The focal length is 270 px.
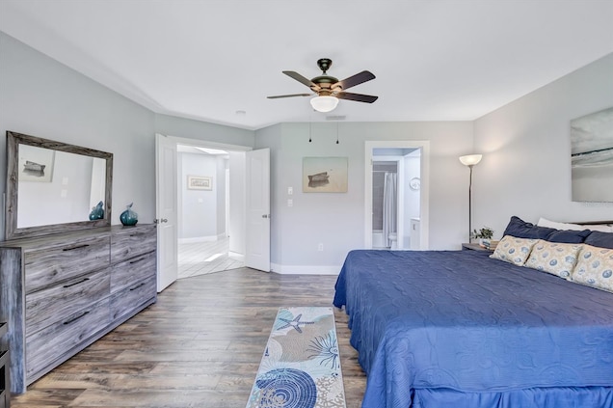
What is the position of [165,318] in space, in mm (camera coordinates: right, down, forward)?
(-1512, 1228, 2848)

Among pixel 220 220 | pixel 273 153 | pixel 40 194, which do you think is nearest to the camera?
pixel 40 194

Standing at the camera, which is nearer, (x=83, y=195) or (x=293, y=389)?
(x=293, y=389)

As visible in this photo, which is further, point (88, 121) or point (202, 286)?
point (202, 286)

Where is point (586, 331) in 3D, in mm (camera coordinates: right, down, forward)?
(1369, 622, 1292)

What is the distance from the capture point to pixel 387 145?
4.39 meters

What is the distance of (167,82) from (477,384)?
362 centimetres

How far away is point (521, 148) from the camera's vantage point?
10.6ft

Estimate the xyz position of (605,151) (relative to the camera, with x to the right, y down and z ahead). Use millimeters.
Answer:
(2623, -457, 2311)

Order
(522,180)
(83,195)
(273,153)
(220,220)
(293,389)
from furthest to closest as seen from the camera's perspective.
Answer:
1. (220,220)
2. (273,153)
3. (522,180)
4. (83,195)
5. (293,389)

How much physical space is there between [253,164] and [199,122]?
1.08 metres

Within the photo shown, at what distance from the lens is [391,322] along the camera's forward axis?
134cm

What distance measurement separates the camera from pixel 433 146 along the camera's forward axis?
4.35 m

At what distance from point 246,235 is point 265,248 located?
1.69ft

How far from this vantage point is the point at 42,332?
1900mm

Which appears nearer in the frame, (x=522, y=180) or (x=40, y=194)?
(x=40, y=194)

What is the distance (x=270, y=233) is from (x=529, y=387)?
3778 millimetres

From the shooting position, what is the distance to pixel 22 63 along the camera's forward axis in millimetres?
2181

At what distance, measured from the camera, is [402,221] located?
245 inches

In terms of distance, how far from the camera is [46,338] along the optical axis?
1.93 m

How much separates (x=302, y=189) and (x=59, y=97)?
3.11 m

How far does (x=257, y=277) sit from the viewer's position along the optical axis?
4.29 metres

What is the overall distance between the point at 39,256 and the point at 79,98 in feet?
5.66
